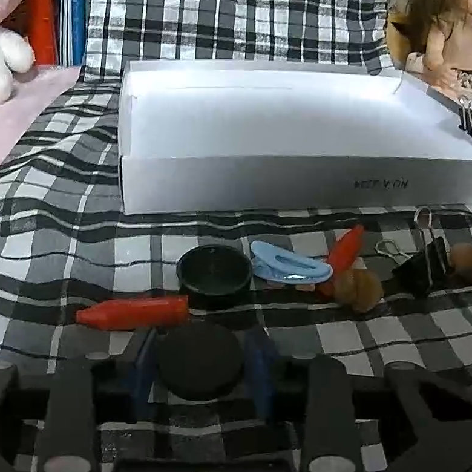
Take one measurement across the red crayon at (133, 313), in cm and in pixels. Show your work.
Physical size: about 4.7 cm
Edges: (75, 318), (189, 309)
Size in pixels = sqrt((189 - 75)^2 + (318 - 309)^2) = 114 px
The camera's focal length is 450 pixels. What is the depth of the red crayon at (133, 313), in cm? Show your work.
Distance = focal length * physical size / size in pixels = 450 * 4.7 / 114 = 18.6 cm
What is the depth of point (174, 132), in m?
0.347
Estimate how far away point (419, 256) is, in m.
0.204
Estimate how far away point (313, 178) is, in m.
0.249
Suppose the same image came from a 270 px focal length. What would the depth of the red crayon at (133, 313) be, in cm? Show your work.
Distance = focal length * physical size / size in pixels = 270 * 4.7 / 114 = 11.1 cm
